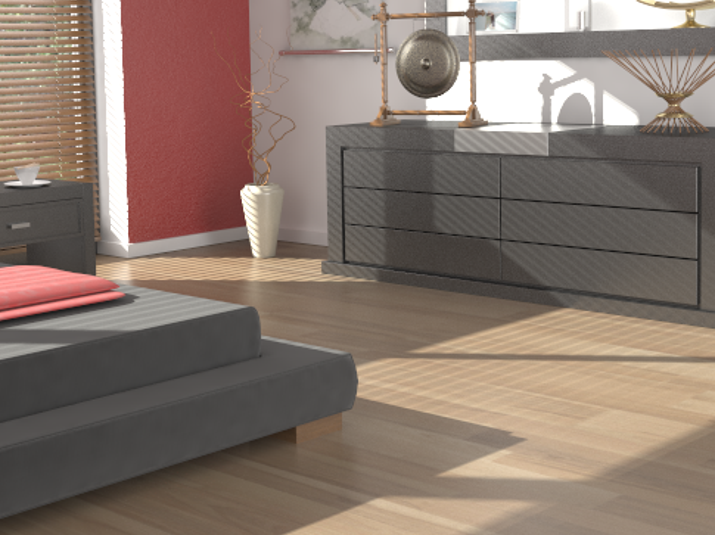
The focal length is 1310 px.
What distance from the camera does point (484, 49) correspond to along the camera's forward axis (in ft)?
17.7

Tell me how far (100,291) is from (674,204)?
2.03 m

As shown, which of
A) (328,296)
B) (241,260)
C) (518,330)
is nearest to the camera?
(518,330)

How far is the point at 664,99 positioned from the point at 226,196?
2.25 m

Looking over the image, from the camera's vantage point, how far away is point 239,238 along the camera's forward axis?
20.9ft

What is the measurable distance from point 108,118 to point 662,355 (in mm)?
2927

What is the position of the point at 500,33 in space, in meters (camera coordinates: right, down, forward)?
(0.60, -0.98, 5.48)

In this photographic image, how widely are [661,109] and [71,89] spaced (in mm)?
2544

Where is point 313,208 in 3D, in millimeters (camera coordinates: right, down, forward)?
(-210, -279, 6181)

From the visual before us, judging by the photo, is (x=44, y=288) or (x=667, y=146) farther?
(x=667, y=146)

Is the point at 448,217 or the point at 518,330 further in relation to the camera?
the point at 448,217

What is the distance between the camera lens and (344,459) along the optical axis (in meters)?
2.98

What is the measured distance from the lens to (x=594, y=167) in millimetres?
4514

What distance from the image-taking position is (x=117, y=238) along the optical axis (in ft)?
19.4

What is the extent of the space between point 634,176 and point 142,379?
7.04 ft

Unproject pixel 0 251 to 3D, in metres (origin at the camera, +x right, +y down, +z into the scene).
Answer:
(-1.54, -0.07, 5.54)

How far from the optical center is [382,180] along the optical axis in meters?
5.14

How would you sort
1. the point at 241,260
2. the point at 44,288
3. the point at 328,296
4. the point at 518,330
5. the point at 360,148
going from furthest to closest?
the point at 241,260, the point at 360,148, the point at 328,296, the point at 518,330, the point at 44,288

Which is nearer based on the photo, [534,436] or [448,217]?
[534,436]

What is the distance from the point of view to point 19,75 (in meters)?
5.53

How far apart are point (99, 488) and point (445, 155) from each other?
2.48 metres

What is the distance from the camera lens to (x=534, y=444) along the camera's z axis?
10.1 feet

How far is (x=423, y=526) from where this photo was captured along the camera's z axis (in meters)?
2.57
